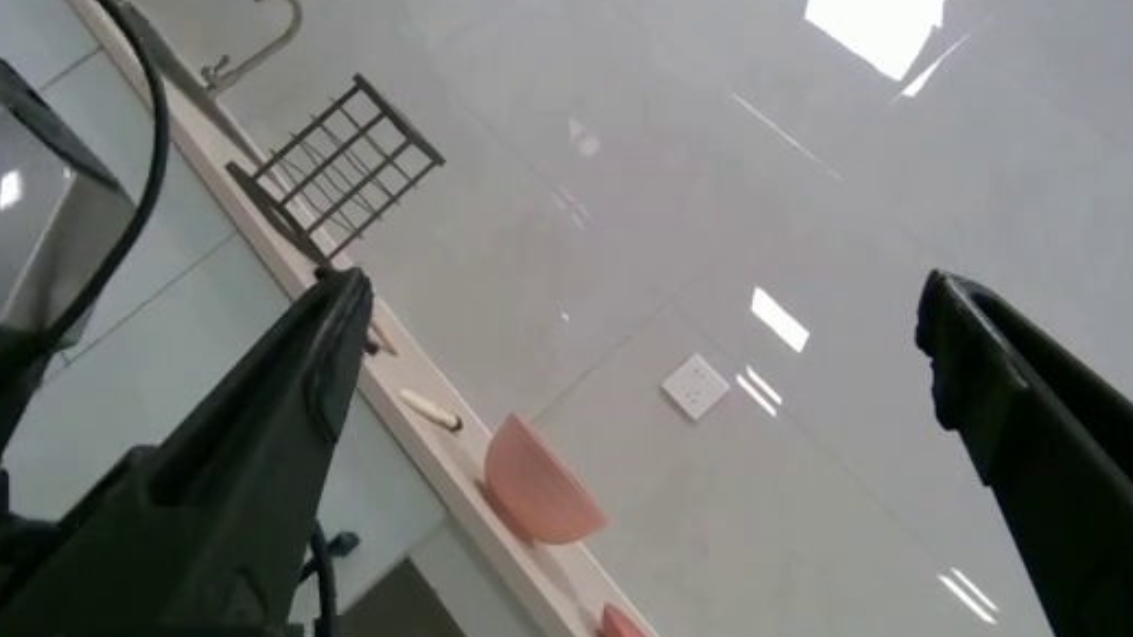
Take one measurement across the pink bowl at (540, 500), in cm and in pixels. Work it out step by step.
Real size ≈ 12.5 cm
Edge pixels: (490, 440), (574, 541)
Size in pixels = √((574 − 490)² + (541 − 440)²) = 131 px
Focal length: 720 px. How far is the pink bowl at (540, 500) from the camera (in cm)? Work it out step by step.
Depth = focal length × real size ÷ size in pixels = 720 × 12.5 ÷ 131 = 68.7 cm
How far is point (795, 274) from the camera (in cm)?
126.3
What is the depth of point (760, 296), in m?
1.258
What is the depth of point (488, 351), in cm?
131.4
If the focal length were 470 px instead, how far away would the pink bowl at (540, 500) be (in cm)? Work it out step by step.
Depth = focal length × real size ÷ size in pixels = 470 × 12.5 ÷ 131 = 44.8 cm
